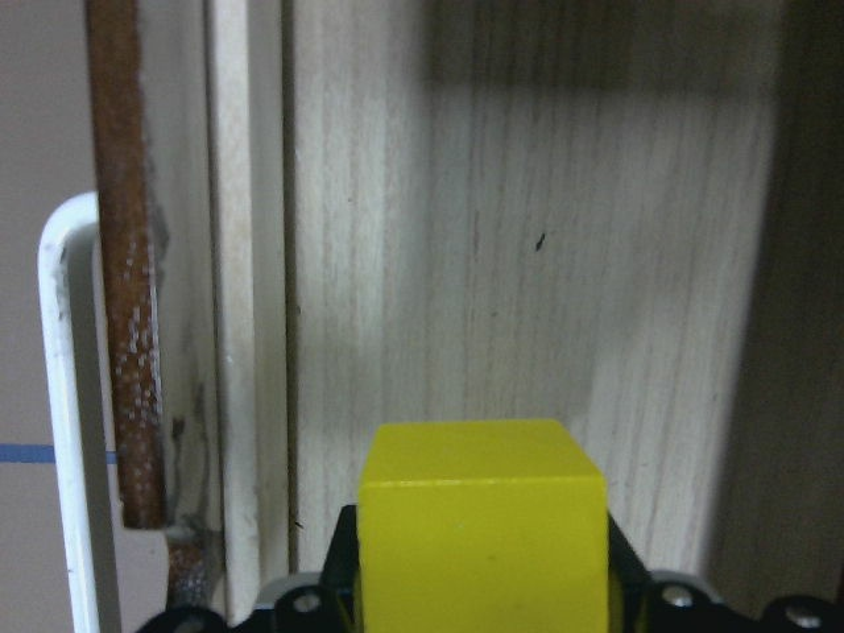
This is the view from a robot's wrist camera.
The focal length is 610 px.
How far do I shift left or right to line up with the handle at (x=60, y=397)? Left by 10.4 cm.
